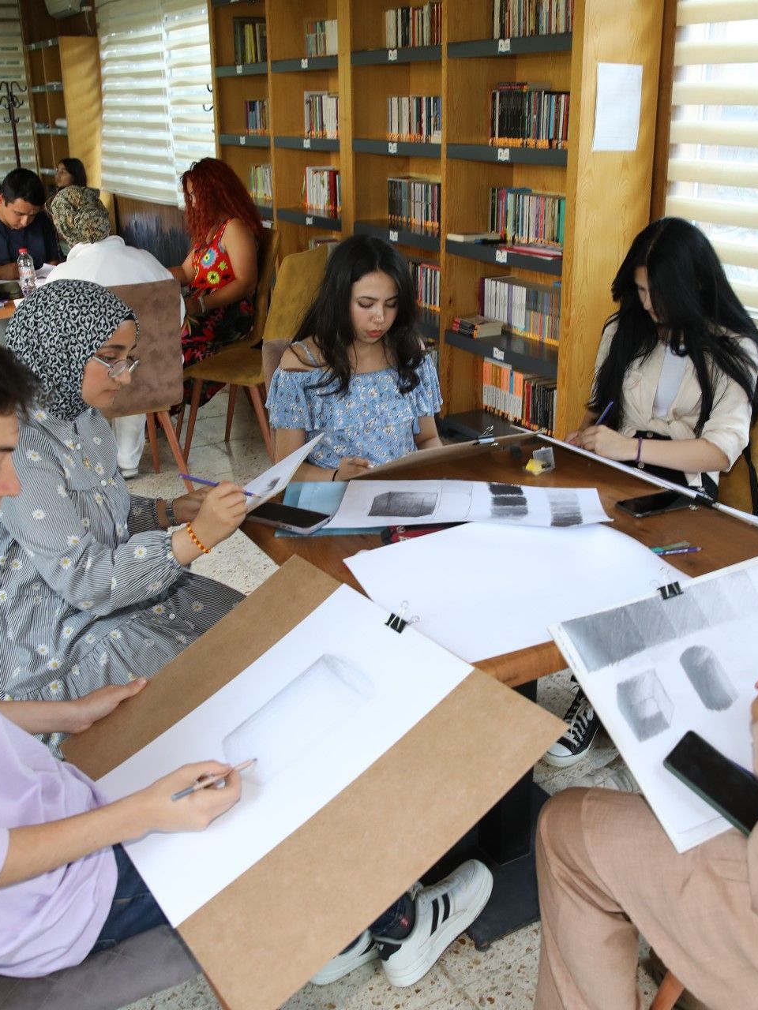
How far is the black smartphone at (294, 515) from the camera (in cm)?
181.4
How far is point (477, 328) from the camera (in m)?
4.227
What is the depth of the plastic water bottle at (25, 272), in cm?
480.1
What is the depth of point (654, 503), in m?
1.835
